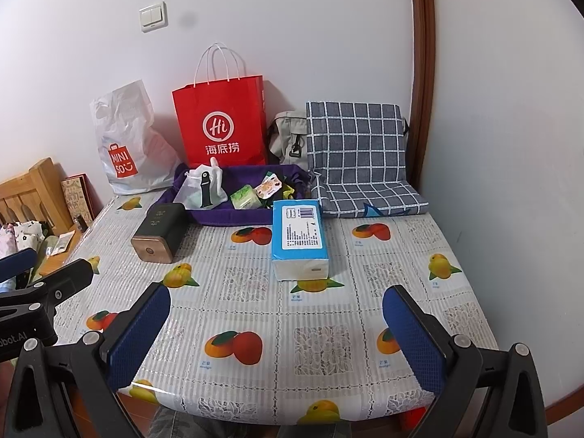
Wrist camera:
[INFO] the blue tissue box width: 0.088 m
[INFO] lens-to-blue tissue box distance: 0.380 m
